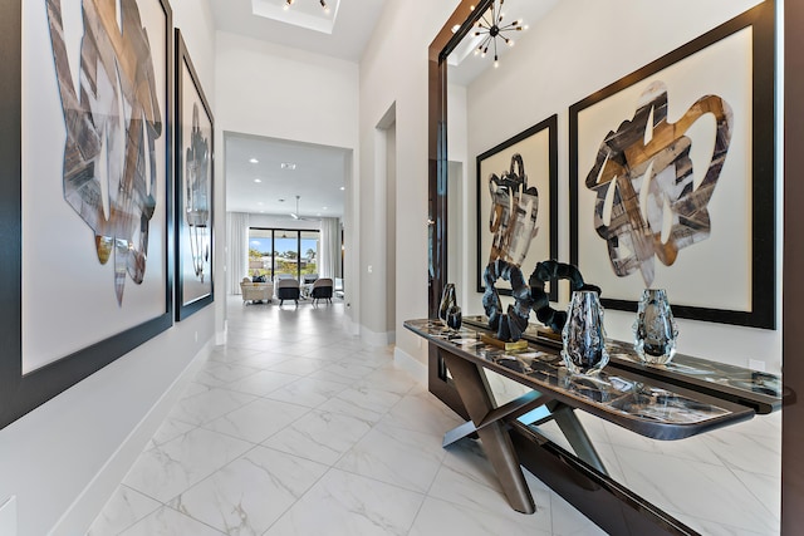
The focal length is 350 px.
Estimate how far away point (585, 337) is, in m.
1.28
